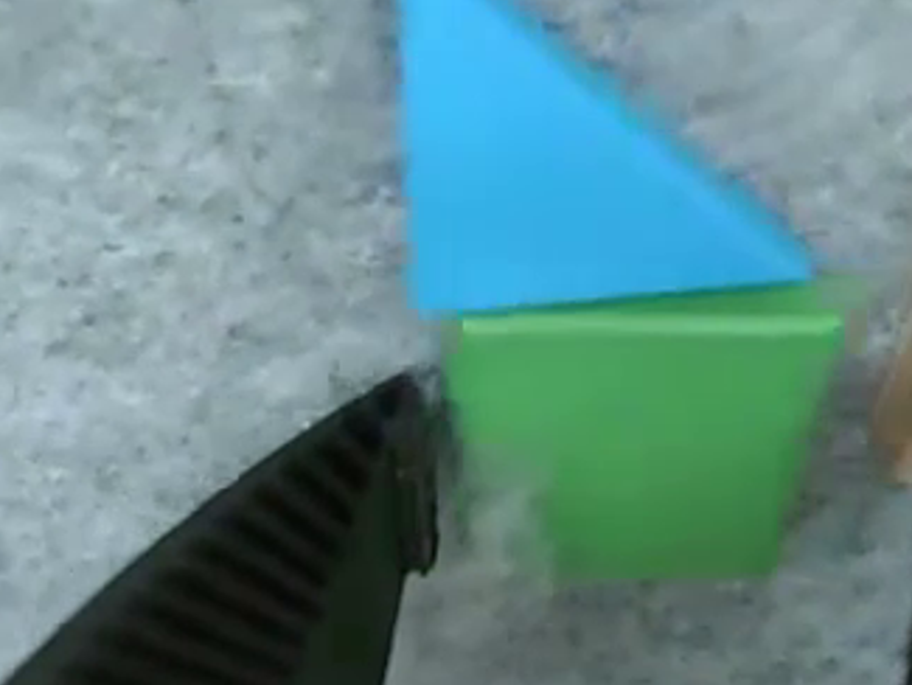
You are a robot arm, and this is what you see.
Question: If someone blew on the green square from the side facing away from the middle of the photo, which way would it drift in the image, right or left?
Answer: left

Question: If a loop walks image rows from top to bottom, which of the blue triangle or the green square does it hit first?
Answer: the blue triangle

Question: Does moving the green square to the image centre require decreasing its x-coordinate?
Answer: yes

